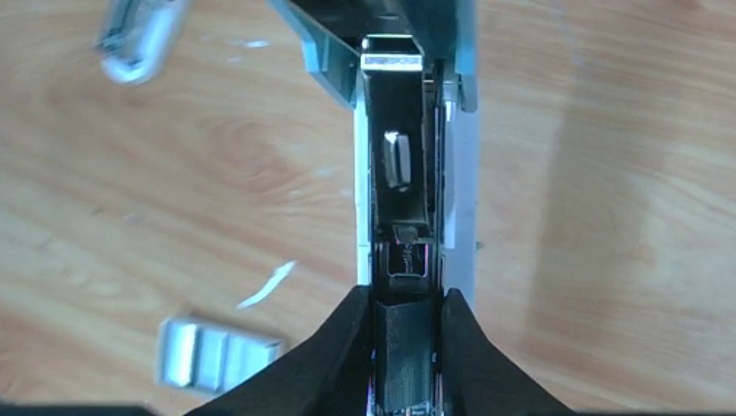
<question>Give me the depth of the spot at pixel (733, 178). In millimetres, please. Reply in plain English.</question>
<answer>The camera sees the spot at pixel (733, 178) at a depth of 204 millimetres.</answer>
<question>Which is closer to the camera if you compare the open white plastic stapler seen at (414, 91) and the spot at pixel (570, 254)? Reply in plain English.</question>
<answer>Of the open white plastic stapler seen at (414, 91) and the spot at pixel (570, 254), the lower depth value goes to the open white plastic stapler seen at (414, 91).</answer>
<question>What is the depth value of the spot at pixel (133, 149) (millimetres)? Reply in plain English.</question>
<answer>Along the camera's viewing axis, the spot at pixel (133, 149) is 313 millimetres out.</answer>
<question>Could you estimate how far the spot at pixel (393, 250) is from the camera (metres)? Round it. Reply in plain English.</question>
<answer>The distance between the lens and the spot at pixel (393, 250) is 0.13 metres.</answer>
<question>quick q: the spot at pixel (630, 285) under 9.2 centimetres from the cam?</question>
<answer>No.</answer>
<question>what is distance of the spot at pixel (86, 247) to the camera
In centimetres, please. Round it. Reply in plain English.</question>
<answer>The z-distance from the camera to the spot at pixel (86, 247) is 32 centimetres.</answer>
